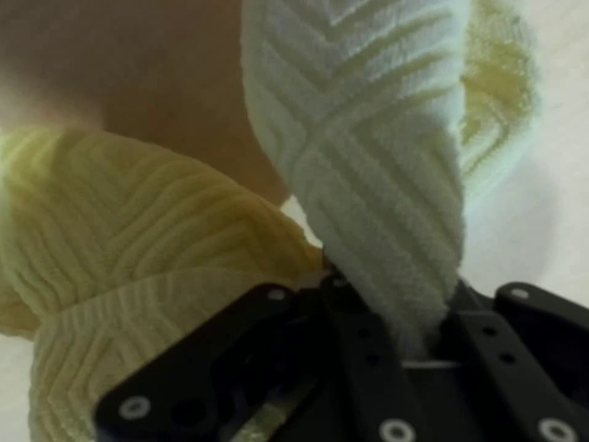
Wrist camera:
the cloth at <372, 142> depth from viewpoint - 11.5 cm
